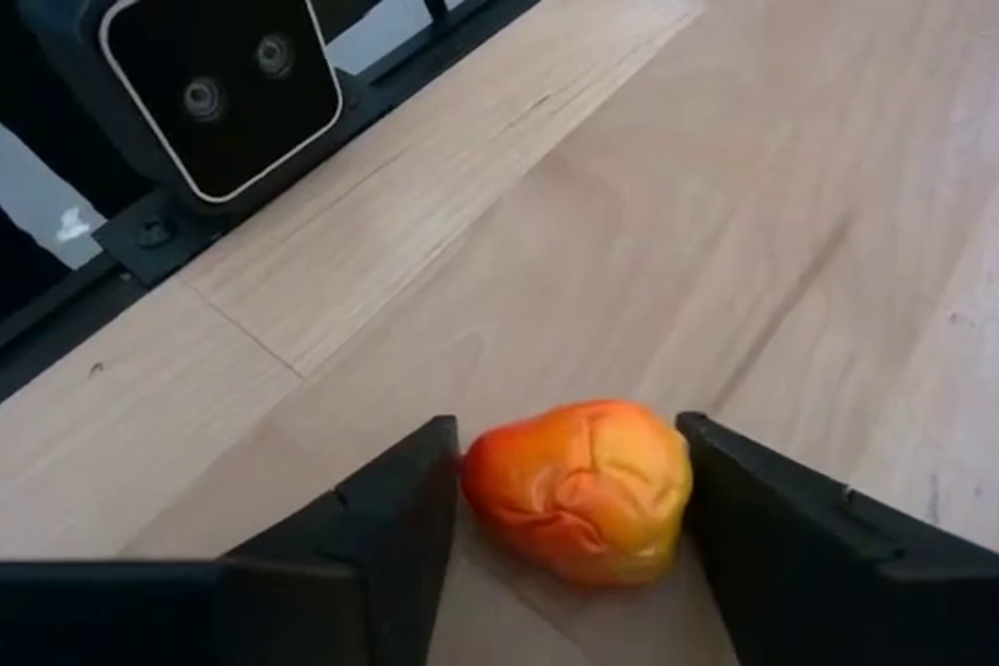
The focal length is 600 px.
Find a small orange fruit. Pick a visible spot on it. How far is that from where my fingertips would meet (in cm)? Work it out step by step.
Where the fingertips would meet: at (563, 437), depth ≈ 10.9 cm
Small orange fruit: at (579, 491), depth ≈ 8.6 cm
Forward = object depth − fingertip depth = 8.6 − 10.9 = -2.3 cm
Right of the fingertips ≈ 0.0 cm
Down from the fingertips ≈ 0.4 cm
Total distance = √(forward² + right² + down²) = √((-2.3)² + 0.0² + 0.4²) = 2.3 cm
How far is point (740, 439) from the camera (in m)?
0.09
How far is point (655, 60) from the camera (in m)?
0.17
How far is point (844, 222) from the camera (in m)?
0.14
